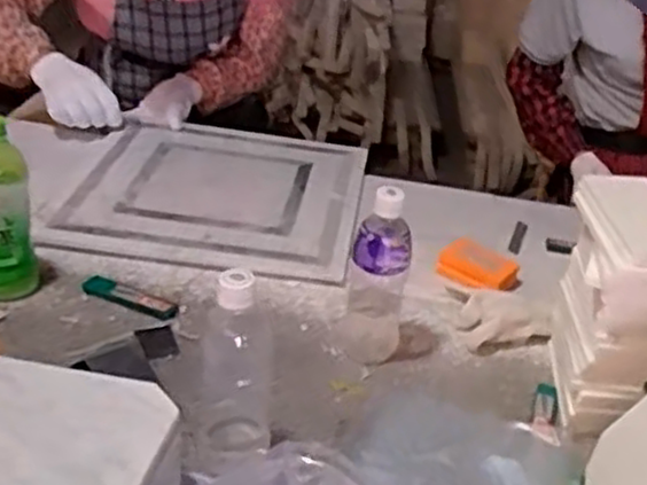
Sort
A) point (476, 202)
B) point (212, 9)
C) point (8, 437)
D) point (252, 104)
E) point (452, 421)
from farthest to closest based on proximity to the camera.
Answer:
point (252, 104), point (212, 9), point (476, 202), point (452, 421), point (8, 437)

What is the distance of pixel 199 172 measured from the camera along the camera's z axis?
1.291m

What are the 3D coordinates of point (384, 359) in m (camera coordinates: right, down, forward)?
(0.072, 0.135, 0.971)

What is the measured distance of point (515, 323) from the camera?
1010 millimetres

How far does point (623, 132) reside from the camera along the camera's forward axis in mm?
1460

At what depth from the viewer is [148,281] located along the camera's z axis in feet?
3.566

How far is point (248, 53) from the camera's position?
1571mm

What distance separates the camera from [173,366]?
0.951 metres

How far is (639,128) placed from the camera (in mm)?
1425

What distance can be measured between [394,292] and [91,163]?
628mm

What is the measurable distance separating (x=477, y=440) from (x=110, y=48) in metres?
1.065

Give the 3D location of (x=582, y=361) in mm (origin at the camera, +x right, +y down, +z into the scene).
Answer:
(268, 124, 850)

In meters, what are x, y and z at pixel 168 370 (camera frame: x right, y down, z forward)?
(-0.166, 0.140, 0.949)

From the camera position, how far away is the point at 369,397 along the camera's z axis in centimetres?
92.0

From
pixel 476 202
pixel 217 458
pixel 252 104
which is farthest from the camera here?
pixel 252 104

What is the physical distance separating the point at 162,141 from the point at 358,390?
61.0 centimetres

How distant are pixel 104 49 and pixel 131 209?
0.536m

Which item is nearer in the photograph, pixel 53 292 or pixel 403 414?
pixel 403 414

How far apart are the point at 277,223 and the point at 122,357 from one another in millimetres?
335

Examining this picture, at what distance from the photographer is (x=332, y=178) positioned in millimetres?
1328

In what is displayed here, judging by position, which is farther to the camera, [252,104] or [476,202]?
[252,104]

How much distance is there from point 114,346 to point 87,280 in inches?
5.57
